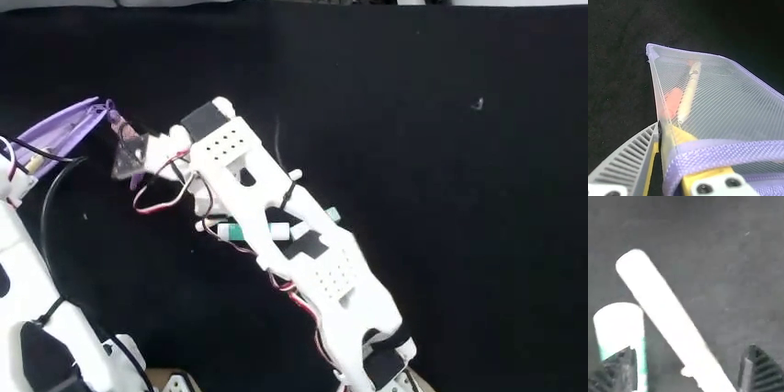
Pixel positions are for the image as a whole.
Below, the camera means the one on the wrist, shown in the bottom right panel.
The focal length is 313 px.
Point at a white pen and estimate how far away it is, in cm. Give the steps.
Position in the image: (675, 320)
Edge pixels: (675, 352), (701, 336)
Size in the image = √((701 - 675)² + (352 - 336)²) = 31 px
Real size ≈ 1.6 cm
Depth = focal length · real size / size in the image = 313 · 1.6 / 31 = 16.2 cm
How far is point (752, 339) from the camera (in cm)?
15.9
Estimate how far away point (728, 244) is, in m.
0.14
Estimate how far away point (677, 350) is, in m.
0.16
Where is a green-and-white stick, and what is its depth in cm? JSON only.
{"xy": [620, 330], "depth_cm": 15.4}
